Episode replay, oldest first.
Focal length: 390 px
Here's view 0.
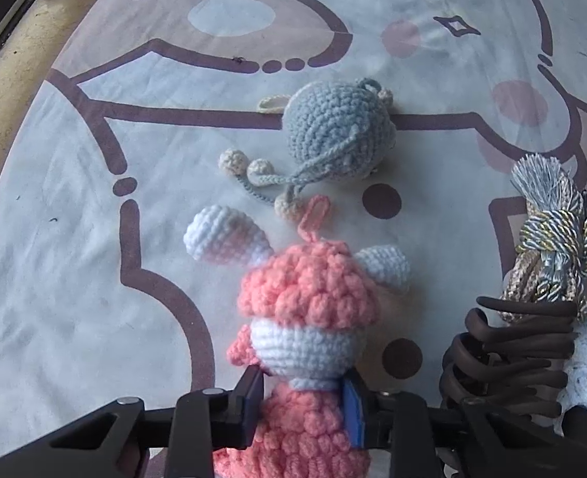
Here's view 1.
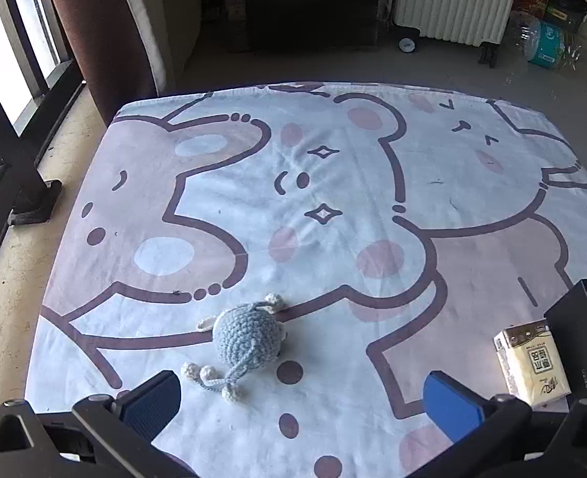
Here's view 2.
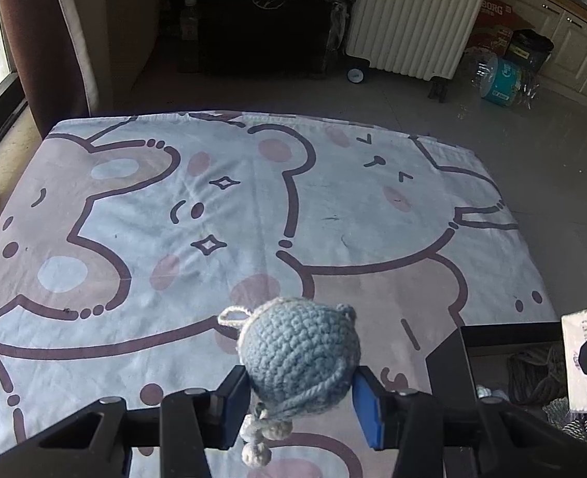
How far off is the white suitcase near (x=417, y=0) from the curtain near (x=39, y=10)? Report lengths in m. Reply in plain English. I'd say 0.933 meters.
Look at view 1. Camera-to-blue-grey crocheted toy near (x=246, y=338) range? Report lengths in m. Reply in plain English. About 0.271 meters from the camera.
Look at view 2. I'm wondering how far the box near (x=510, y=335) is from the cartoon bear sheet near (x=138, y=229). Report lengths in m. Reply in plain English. The distance is about 0.416 meters.
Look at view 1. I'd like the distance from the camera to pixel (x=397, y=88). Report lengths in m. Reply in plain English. The depth is 0.545 meters.
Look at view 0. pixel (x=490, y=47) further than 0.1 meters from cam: yep
